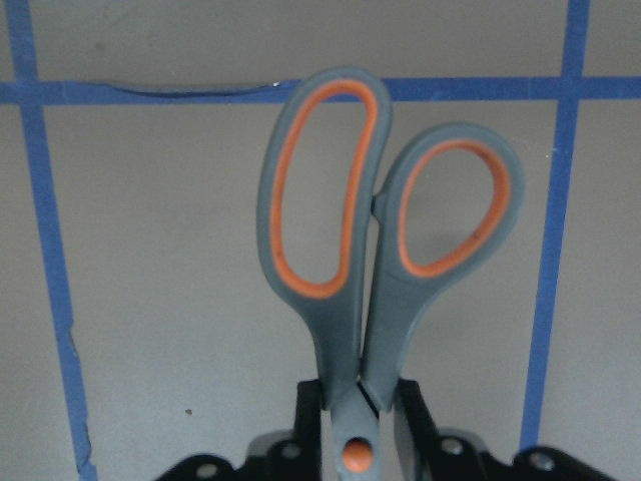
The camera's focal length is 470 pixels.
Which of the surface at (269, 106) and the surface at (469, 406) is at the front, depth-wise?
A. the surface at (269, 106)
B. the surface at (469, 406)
A. the surface at (269, 106)
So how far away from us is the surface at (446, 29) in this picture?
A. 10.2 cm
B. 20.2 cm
B. 20.2 cm
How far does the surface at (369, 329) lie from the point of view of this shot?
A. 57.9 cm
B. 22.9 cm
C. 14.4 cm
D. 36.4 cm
C. 14.4 cm
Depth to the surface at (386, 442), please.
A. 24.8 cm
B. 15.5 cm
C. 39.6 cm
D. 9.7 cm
A. 24.8 cm
